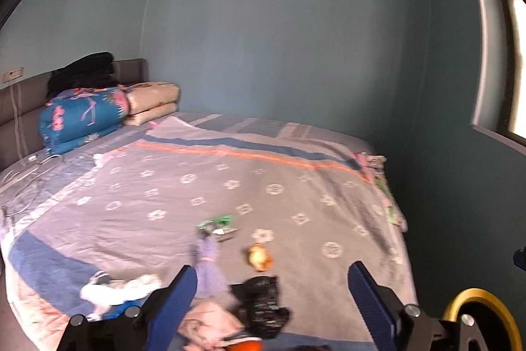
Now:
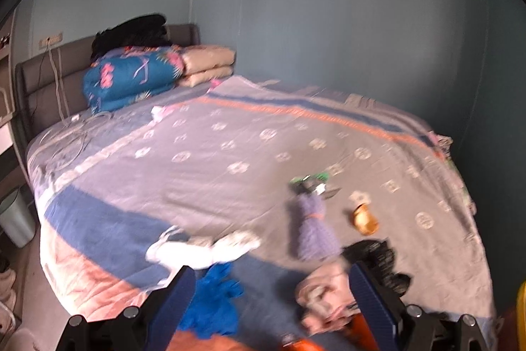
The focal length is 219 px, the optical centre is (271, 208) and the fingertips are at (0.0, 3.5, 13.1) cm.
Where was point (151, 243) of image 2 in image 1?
[84, 285]
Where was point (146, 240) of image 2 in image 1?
[81, 282]
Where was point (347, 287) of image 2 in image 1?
[225, 322]
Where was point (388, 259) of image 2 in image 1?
[270, 295]
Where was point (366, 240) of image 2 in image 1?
[259, 276]
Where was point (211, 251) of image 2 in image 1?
[122, 292]
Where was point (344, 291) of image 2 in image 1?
[221, 325]
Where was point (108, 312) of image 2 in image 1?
[56, 338]
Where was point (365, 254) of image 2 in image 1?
[251, 291]
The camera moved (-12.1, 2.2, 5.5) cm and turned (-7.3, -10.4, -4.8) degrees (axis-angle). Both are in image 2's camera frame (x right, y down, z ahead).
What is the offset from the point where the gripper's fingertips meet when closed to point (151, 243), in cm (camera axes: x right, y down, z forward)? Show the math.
In image 1: (84, 285)
Lens distortion: too large to triangulate
Depth by eye ≈ 30.4 cm
Right of the camera ≈ -19.0 cm
Down from the camera ≈ 5.5 cm
From the fingertips = (right, down, depth) − fingertips = (-19.0, 5.5, 30.4) − (0.0, 3.5, 13.1) = (-19.0, 2.0, 17.3) cm
Would the fingertips close on that exact spot? no
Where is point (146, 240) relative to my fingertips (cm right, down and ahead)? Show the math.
In image 1: (81, 282)
Lens distortion: too large to triangulate
Depth by eye ≈ 30.7 cm
Right of the camera ≈ -20.1 cm
Down from the camera ≈ 5.2 cm
From the fingertips = (right, down, depth) − fingertips = (-20.1, 5.2, 30.7) − (0.0, 3.5, 13.1) = (-20.1, 1.7, 17.6) cm
Would the fingertips close on that exact spot? no
